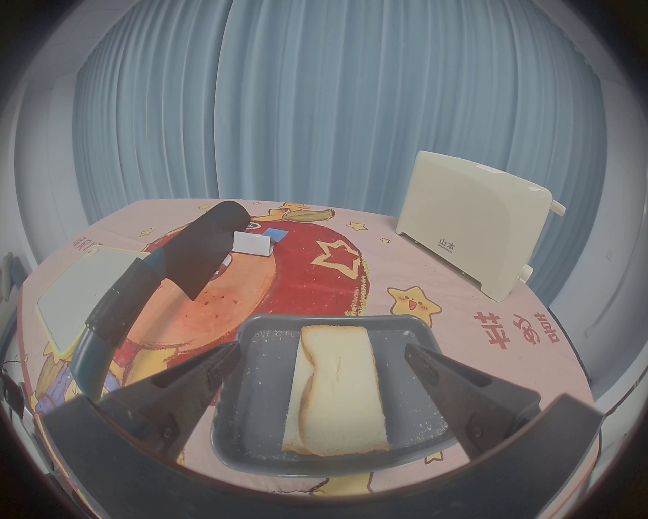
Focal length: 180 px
[request] What distance separates the bread seen at (337, 398) from the grey plate seen at (260, 406)? Round it.
[reply] 2 in
[request] distance from camera to the grey plate seen at (260, 406)? Round it.
[reply] 3 in
[request] Out of the bread seen at (337, 398) and the point at (417, 127), which is closer in?
[reply] The bread seen at (337, 398)
[request] Give me the direct distance from the point at (253, 130) to the point at (233, 133). Round it.
[reply] 5 in
[request] is the point at (338, 364) further away than 6 in from cam
[reply] No
[request] Give me the direct distance from the point at (338, 364) to the point at (438, 158). Round it.
[reply] 12 in
[request] So how far away from us is the point at (233, 133) in this picture? Round it.
[reply] 30 in
[request] Which one is closer up, the point at (253, 130) or the point at (252, 259)?
[reply] The point at (252, 259)
